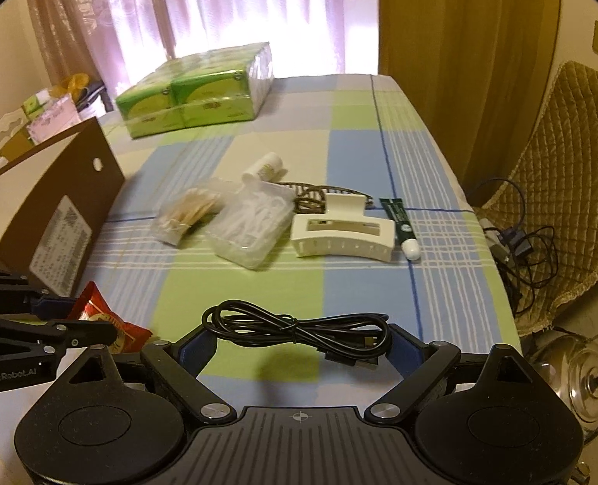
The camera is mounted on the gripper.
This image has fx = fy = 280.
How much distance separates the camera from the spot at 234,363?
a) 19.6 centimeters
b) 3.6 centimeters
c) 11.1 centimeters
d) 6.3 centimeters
a
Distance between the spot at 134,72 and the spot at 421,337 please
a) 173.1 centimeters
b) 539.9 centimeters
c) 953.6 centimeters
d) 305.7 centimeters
a
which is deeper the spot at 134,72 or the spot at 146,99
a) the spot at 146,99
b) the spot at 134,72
b
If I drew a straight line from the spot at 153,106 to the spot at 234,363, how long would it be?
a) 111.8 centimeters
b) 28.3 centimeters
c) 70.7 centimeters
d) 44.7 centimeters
d
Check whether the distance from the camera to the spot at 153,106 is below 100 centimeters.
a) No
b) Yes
b
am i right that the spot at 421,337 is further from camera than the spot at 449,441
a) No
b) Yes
b
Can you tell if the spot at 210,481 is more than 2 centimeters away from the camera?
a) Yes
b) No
a
